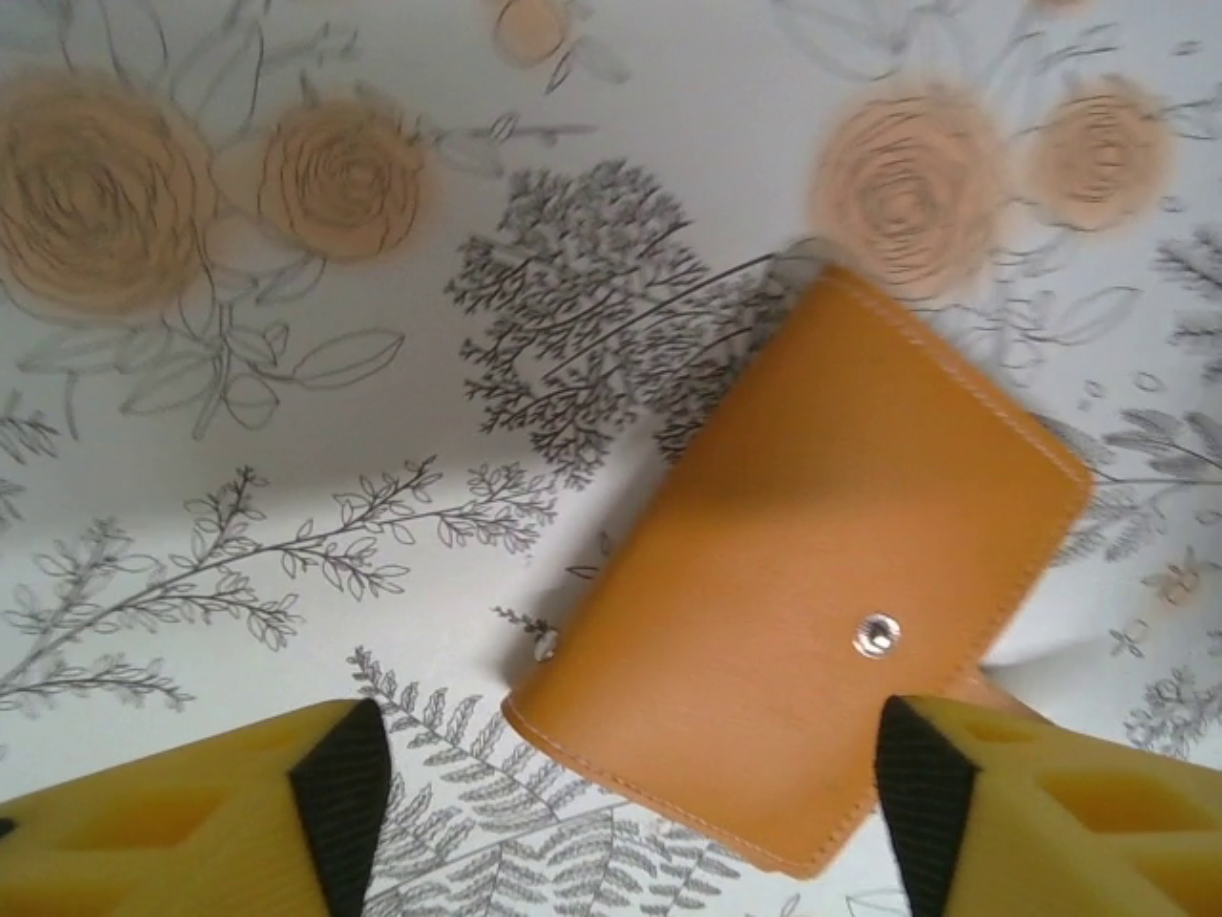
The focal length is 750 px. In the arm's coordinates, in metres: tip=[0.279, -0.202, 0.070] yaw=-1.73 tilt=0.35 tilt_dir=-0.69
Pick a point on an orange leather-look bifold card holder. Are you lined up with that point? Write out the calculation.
Orange leather-look bifold card holder: pixel (863, 482)
Spot straight below the gripper: (585, 609)
Offset right in the picture ~ 0.053 m
Offset up in the picture ~ 0.023 m
Picture right, in the arm's axes = (cos(yaw), sin(yaw)) = (cos(-1.73), sin(-1.73)) = (-0.159, -0.987)
Picture up, in the arm's axes = (-sin(yaw), cos(yaw)) = (0.987, -0.159)
Move = offset right * picture right + offset up * picture up = 0.053 * (-0.159, -0.987) + 0.023 * (0.987, -0.159) = (0.014, -0.056) m
Target = tip + move = (0.279, -0.202) + (0.014, -0.056) = (0.293, -0.258) m
Distance to move = sqrt(0.014**2 + (-0.056)**2) = 0.058 m
Lined up (within 0.02 m)? 0.058 >= 0.02, so no
